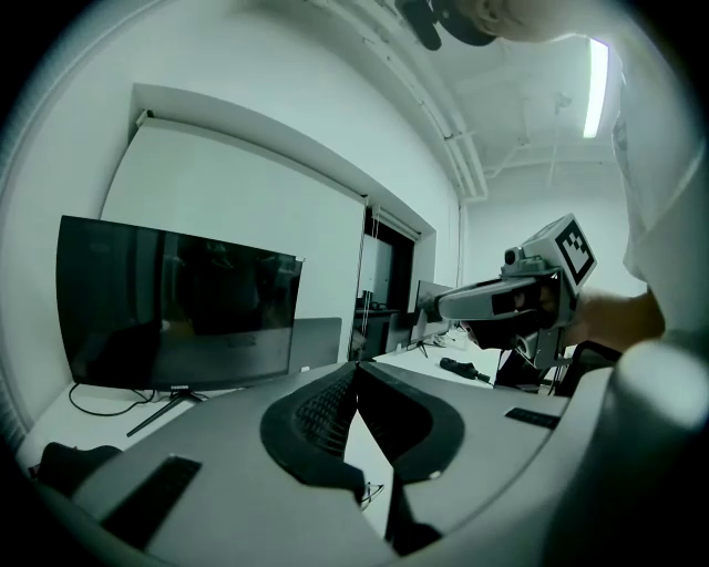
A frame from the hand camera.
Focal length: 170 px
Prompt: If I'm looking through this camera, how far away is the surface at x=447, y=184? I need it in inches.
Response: 79.3in

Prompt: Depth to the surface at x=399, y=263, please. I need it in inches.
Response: 70.4in

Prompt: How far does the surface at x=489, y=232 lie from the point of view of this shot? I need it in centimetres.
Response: 227.6cm

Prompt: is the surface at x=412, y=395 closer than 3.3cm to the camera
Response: no

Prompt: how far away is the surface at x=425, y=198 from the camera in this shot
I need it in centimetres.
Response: 146.4cm

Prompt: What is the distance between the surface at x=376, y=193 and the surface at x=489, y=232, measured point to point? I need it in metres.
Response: 2.415m

